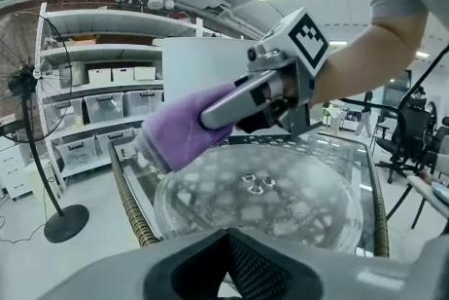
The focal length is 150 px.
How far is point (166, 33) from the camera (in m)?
1.730
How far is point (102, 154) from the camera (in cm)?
140.7
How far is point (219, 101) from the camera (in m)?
0.157
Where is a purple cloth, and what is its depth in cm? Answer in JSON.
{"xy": [171, 139], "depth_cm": 15.0}
